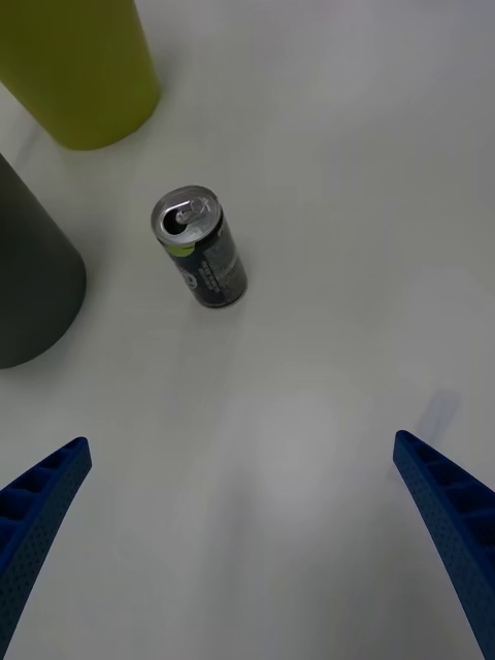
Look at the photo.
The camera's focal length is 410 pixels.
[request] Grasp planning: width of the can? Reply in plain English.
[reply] The can is roughly 0.046 m across.
